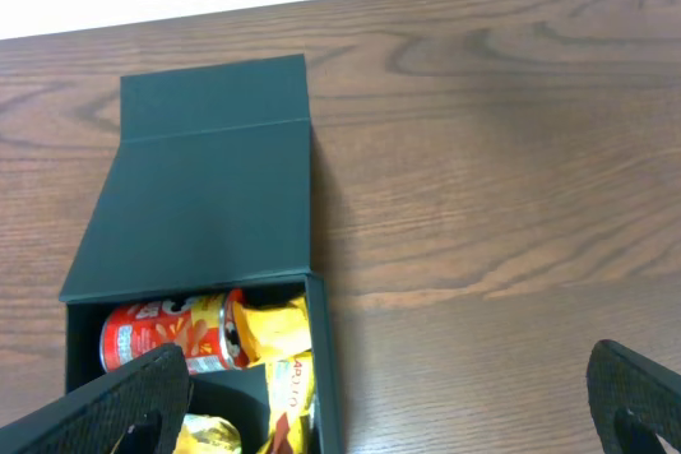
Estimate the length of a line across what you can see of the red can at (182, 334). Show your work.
Real size: about 10.6 cm
Edge pixels: (100, 344), (236, 329)
Size in pixels = sqrt((236 - 100)^2 + (344 - 329)^2) = 137 px
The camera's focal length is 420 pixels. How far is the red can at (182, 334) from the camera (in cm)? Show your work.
Depth = focal length * real size / size in pixels = 420 * 10.6 / 137 = 32.5 cm
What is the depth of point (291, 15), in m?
0.46
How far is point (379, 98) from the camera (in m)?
0.44
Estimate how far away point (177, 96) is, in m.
0.44
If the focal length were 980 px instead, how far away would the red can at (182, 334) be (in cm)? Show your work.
Depth = focal length * real size / size in pixels = 980 * 10.6 / 137 = 75.8 cm
